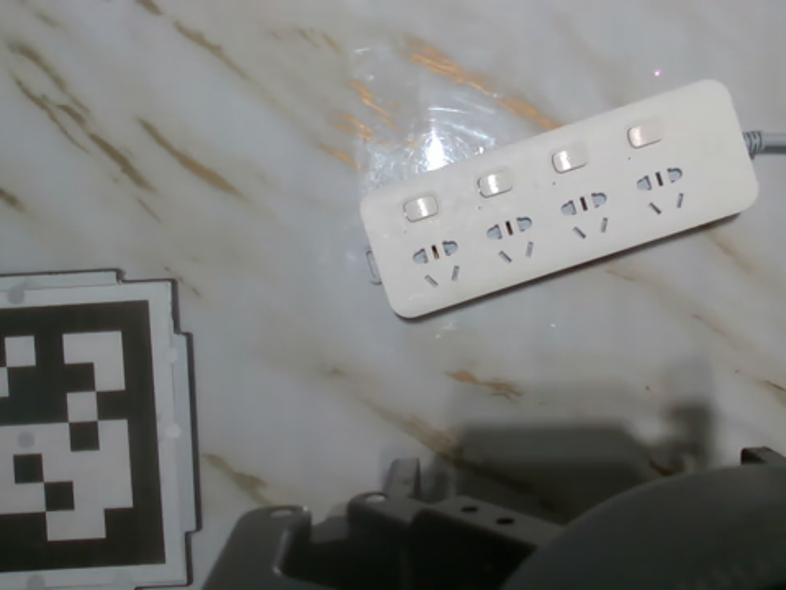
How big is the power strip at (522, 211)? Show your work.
True size: about 20.6 cm
Opposite edges: (375, 261), (742, 139)
Size in pixels = sqrt((742 - 375)^2 + (261 - 139)^2) = 387 px
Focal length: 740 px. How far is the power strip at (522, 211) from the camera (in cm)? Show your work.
Distance from the camera = focal length * true size / size in pixels = 740 * 20.6 / 387 = 39.4 cm
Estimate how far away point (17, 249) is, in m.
0.43
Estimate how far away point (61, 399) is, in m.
0.42
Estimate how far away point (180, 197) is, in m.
0.43
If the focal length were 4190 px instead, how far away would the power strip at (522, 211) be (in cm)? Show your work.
Distance from the camera = focal length * true size / size in pixels = 4190 * 20.6 / 387 = 223.0 cm
